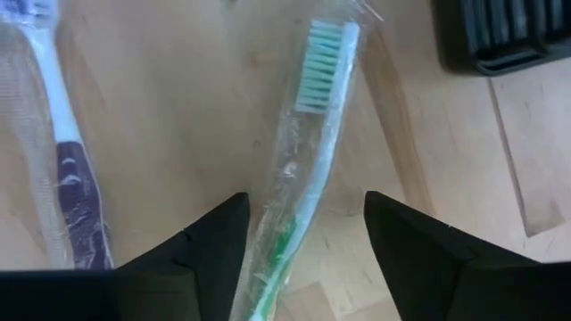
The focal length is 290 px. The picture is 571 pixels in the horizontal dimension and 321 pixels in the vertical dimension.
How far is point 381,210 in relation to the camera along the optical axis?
9.3 centimetres

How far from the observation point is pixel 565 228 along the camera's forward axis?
0.119m

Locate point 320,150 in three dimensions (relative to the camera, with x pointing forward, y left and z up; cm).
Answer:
(9.9, -1.2, 0.2)

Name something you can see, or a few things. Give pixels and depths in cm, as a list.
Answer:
- purple-handled brush (72, 178): 10.1 cm
- green toothbrush (321, 164): 10.0 cm

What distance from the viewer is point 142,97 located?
8.7cm

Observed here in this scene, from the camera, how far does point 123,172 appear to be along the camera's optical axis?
0.094 m

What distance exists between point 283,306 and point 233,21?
0.337ft

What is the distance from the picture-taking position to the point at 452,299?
0.062m

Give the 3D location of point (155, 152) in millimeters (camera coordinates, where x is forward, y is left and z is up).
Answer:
(91, 40, 2)

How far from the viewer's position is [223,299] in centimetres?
7.7

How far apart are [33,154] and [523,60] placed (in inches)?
6.21

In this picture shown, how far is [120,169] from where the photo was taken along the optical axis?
3.65 inches

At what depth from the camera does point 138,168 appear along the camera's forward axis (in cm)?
9.2

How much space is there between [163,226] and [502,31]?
125mm

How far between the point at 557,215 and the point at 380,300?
0.260 ft
